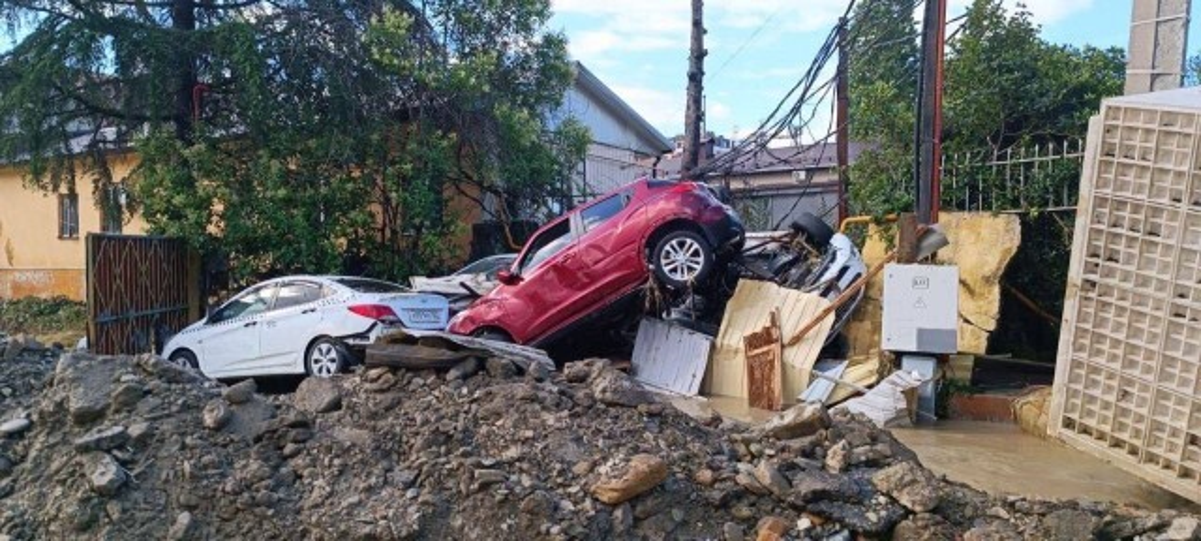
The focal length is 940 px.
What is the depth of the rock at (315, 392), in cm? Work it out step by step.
Endpoints: (294, 395), (342, 395)
Real span ≈ 29.9 cm
Span in the image = 342 − 294 = 48 px
Distance from the camera = focal length × real span / span in the image = 940 × 29.9 / 48 = 585.5 cm
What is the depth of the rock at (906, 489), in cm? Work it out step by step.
Endpoints: (880, 469), (937, 506)
Real span ≈ 36.2 cm
Span in the image = √((937 − 880)² + (506 − 469)²) = 68 px
Distance from the camera = focal length × real span / span in the image = 940 × 36.2 / 68 = 500.4 cm
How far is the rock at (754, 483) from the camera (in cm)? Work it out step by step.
Endpoints: (736, 474), (768, 494)
Real span ≈ 19.9 cm
Span in the image = √((768 − 736)² + (494 − 474)²) = 38 px
Distance from the camera = focal length × real span / span in the image = 940 × 19.9 / 38 = 492.3 cm
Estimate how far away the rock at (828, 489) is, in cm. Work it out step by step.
Endpoints: (791, 490), (857, 484)
Real span ≈ 35.1 cm
Span in the image = √((857 − 791)² + (490 − 484)²) = 66 px
Distance from the camera = focal length × real span / span in the image = 940 × 35.1 / 66 = 499.9 cm
